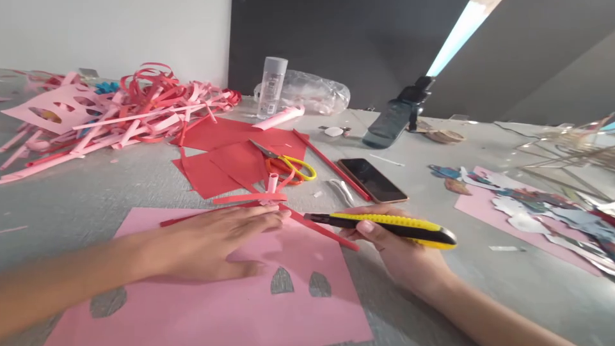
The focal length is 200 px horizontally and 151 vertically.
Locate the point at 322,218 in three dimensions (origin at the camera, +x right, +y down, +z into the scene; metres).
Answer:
(0.019, 0.081, 0.280)

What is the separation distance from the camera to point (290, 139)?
54.0 cm

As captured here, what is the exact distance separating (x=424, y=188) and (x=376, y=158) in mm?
139

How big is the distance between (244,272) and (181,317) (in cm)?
7.7

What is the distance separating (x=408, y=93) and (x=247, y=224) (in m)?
0.52

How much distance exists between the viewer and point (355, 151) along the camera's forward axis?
578 millimetres

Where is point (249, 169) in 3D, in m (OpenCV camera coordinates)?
(-0.113, -0.008, 0.380)

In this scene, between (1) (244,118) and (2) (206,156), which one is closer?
(2) (206,156)

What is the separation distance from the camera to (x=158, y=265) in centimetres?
16.9

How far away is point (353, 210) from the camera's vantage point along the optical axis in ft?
0.87

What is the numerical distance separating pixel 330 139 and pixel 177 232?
50.5 centimetres

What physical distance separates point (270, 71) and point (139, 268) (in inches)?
23.22

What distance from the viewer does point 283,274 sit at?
24.1cm

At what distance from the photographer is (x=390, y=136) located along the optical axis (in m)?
0.61

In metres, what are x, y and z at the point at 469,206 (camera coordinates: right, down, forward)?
(0.328, 0.093, 0.483)

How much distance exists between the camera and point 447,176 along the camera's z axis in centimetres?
57.7

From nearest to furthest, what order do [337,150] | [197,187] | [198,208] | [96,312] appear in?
[96,312] → [198,208] → [197,187] → [337,150]

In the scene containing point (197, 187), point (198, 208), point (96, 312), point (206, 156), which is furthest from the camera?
point (206, 156)

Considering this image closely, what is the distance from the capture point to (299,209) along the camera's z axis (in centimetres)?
34.1

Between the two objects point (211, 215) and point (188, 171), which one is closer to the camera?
point (211, 215)

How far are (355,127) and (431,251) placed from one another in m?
0.59

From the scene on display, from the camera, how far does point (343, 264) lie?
10.91 inches

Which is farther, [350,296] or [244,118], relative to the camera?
[244,118]
